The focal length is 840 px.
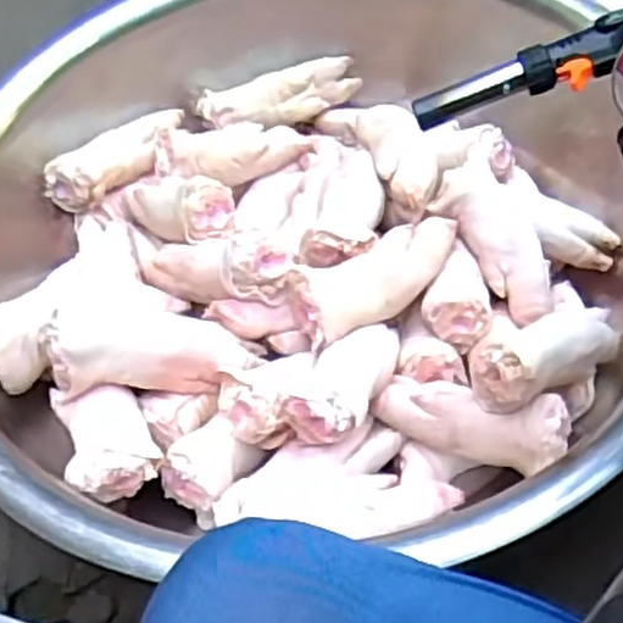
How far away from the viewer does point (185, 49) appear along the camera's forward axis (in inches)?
39.11

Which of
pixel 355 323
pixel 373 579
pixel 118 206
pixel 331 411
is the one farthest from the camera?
pixel 118 206

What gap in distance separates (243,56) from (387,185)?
28.9 cm

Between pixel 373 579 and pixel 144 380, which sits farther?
pixel 144 380

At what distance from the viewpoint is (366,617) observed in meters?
0.320

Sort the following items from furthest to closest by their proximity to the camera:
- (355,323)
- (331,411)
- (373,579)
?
(355,323)
(331,411)
(373,579)

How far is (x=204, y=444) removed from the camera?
0.706m

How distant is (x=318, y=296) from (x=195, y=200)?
0.506 feet

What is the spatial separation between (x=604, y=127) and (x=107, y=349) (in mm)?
655

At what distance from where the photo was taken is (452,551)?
0.546m

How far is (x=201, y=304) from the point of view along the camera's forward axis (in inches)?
31.14

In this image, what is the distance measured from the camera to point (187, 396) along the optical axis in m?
0.734

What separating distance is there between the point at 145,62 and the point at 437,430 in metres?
0.556

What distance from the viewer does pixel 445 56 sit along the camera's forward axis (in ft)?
3.303

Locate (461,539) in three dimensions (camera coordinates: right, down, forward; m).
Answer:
(0.100, 0.152, 0.549)

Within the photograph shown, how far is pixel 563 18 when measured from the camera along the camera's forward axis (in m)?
0.942

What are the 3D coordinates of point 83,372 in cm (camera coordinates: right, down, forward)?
(-18.6, 5.0, 69.4)

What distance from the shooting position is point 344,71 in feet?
3.308

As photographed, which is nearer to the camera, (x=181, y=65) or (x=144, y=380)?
(x=144, y=380)

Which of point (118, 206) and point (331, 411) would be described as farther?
point (118, 206)

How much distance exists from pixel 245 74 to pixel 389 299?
1.459ft

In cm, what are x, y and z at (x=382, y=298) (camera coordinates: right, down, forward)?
(6.3, -1.2, 74.3)

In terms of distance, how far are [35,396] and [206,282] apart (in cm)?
18.2
